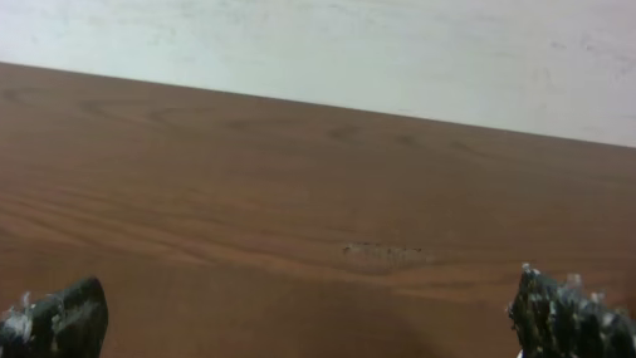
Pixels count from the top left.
**Question:** What's the depth of the point at (272, 160) in this frame? (Unit: inches) Tell me briefly.
**Answer:** That's 18.2 in.

**Question:** Let me know the depth of the point at (10, 206). (Unit: inches) Tell me briefly.
**Answer:** 13.6 in or so.

**Question:** What depth would a depth sensor at the camera report for the point at (240, 93)? (Unit: inches) Tell me briefly.
**Answer:** Looks like 23.9 in.

**Question:** What distance is the point at (478, 353) from the camera at? (Unit: inches) Tell me briefly.
**Answer:** It's about 11.3 in away.

**Question:** Guess how far the point at (500, 346) is from the lens. (Unit: inches) Tell me briefly.
**Answer:** I'd estimate 11.6 in.

**Question:** Based on this photo, what's the distance between the point at (272, 160) and the point at (478, 353)? (Unit: inches) Tell me briefly.
**Answer:** It comes to 11.0 in.

**Question:** Can you tell me whether the point at (400, 351) or the point at (288, 214) is closer to the camera? Tell me briefly.
**Answer:** That's the point at (400, 351).

